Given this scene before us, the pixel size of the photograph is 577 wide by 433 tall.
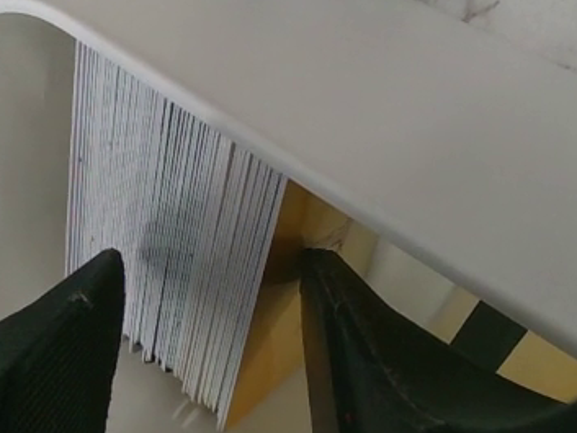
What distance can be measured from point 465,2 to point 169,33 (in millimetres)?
69

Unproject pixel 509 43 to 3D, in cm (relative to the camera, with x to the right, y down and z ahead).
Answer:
(4.6, -3.7, 15.0)

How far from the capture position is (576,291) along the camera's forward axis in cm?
9.0

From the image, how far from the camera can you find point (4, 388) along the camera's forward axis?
0.08 m

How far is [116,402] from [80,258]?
0.03 m

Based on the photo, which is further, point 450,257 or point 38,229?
point 38,229

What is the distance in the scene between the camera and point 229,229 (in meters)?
0.13

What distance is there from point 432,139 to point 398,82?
0.02 metres

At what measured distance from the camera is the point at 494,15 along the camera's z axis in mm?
149

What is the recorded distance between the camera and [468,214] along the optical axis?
97mm

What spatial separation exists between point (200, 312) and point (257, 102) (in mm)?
59

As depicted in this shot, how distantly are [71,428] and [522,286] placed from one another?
6.2cm

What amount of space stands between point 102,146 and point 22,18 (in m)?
0.03

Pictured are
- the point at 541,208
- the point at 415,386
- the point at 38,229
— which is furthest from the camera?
the point at 38,229

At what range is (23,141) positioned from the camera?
150 millimetres

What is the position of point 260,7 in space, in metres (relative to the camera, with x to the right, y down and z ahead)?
(-0.005, -0.040, 0.134)

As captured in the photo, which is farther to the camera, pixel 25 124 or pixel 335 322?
pixel 25 124

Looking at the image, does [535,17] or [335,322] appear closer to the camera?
[335,322]

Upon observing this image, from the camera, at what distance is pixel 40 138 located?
15.4 centimetres

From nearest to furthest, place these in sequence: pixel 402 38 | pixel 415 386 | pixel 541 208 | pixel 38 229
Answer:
pixel 415 386, pixel 541 208, pixel 402 38, pixel 38 229

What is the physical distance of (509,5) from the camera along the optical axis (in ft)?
0.48

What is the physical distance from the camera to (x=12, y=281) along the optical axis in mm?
167

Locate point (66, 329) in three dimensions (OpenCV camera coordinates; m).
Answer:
(-0.031, 0.016, 0.098)
